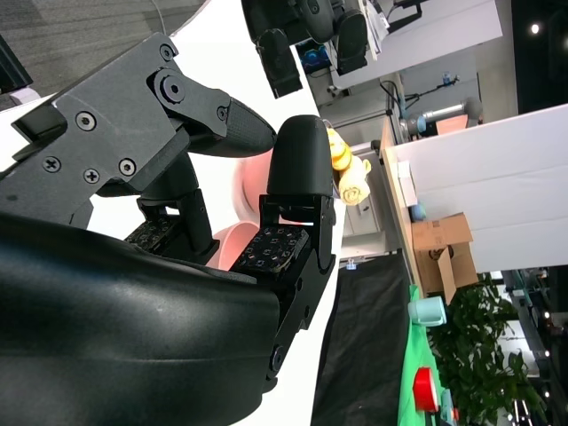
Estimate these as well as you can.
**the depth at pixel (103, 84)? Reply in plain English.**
The distance between the lens and pixel (103, 84) is 2.9 inches.

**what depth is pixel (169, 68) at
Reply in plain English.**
The camera sees pixel (169, 68) at a depth of 3.4 inches.

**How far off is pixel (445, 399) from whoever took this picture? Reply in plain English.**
In this image, the depth of pixel (445, 399) is roughly 49.9 inches.

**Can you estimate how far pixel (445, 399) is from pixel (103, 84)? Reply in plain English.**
As the crow flies, pixel (103, 84) to pixel (445, 399) is 59.8 inches.

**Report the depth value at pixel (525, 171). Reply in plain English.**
Pixel (525, 171) appears at a camera distance of 70.7 inches.

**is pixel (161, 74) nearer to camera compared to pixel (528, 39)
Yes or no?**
yes

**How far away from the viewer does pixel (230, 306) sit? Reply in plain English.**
In camera coordinates, pixel (230, 306) has a depth of 3.0 inches.

